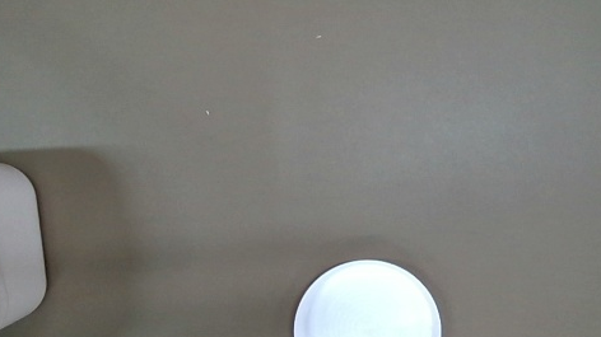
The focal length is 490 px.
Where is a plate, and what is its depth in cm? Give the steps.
Location: (368, 312)
Edge pixels: (294, 331), (441, 331)
Size in the image = 441 - 294 = 147 px
True size ≈ 18.5 cm
Distance from the camera = focal length · true size / size in the image = 490 · 18.5 / 147 = 61.7 cm
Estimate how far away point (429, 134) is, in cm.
61.2
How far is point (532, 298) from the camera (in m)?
0.627
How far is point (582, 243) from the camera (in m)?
0.620
